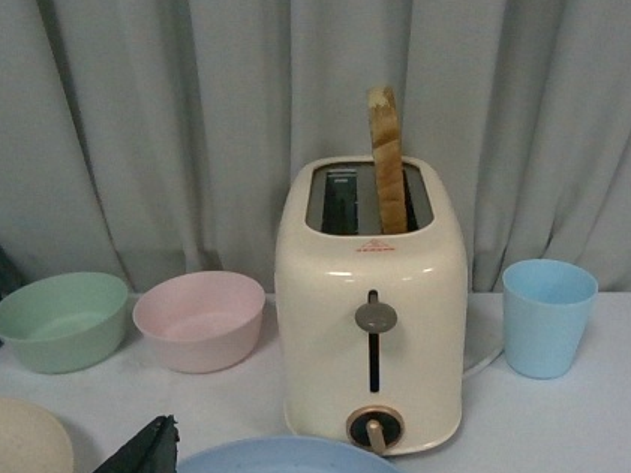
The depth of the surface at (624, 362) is 51 centimetres.
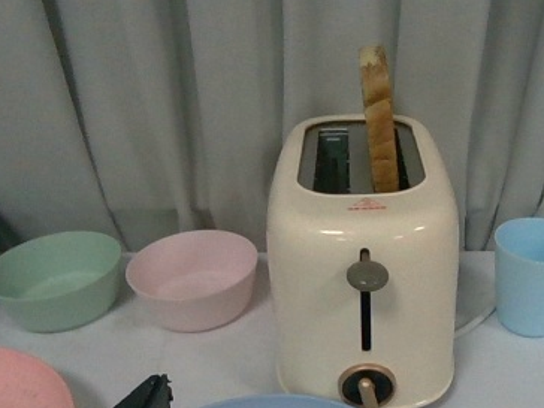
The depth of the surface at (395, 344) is 38 centimetres.
